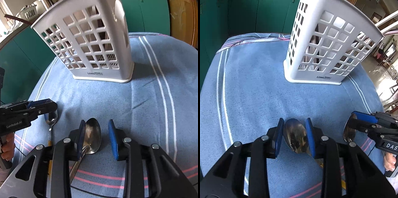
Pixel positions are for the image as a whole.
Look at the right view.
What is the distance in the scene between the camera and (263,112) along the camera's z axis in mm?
131

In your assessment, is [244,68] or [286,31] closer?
[244,68]

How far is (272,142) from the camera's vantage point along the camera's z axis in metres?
0.074

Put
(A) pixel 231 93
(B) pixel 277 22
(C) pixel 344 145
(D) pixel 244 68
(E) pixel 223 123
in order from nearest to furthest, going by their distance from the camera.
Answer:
1. (C) pixel 344 145
2. (E) pixel 223 123
3. (A) pixel 231 93
4. (D) pixel 244 68
5. (B) pixel 277 22

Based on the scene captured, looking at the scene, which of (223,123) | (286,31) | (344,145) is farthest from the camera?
(286,31)

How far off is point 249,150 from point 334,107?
161mm

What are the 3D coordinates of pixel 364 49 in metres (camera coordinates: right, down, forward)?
(0.114, -0.083, 0.116)

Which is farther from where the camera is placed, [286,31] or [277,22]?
[286,31]

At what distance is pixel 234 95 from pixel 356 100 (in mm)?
264

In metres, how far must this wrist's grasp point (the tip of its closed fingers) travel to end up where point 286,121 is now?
0.011

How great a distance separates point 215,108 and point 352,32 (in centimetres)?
22.9

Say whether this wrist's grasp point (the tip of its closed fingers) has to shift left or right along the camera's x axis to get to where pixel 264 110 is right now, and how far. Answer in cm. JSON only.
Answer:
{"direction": "left", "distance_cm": 4.5}

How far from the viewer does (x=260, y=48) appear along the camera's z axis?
18.8 cm

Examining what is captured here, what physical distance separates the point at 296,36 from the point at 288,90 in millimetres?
91

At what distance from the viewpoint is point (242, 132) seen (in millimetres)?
106

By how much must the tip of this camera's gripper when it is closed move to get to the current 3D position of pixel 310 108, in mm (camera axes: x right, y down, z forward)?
(25, -16, 28)

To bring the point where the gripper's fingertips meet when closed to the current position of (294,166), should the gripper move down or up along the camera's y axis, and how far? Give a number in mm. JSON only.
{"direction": "down", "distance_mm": 62}

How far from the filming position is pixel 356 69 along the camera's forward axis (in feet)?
0.946

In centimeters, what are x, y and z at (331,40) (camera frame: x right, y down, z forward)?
(4.3, -7.6, 10.1)

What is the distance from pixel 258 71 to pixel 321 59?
11.4cm

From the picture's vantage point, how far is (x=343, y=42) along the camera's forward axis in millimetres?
103

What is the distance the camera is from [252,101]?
5.23 inches

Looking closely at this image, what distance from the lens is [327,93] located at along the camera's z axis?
187mm

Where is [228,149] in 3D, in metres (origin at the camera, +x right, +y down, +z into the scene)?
(-0.058, 0.043, 0.054)

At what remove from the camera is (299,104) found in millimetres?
156

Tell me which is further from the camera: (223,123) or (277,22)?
(277,22)

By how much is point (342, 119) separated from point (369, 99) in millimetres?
156
